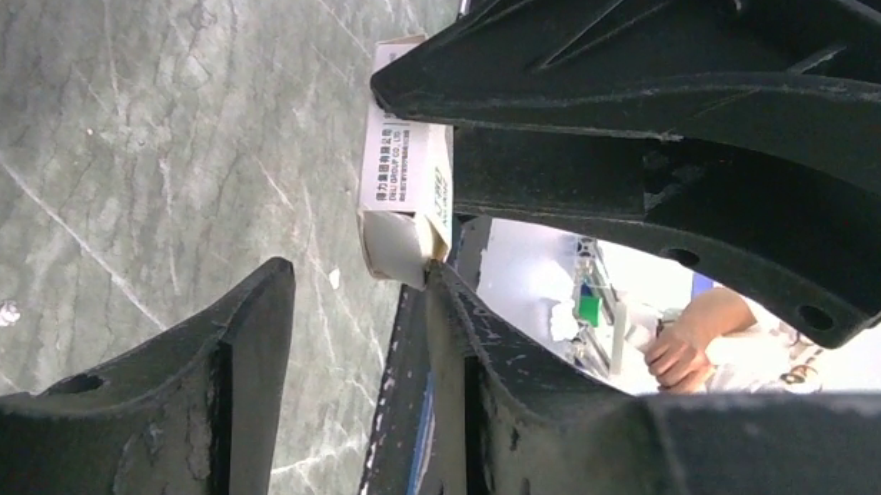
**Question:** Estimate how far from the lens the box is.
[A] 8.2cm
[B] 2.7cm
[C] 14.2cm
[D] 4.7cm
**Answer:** C

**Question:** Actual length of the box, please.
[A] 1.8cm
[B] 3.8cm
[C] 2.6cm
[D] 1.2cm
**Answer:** B

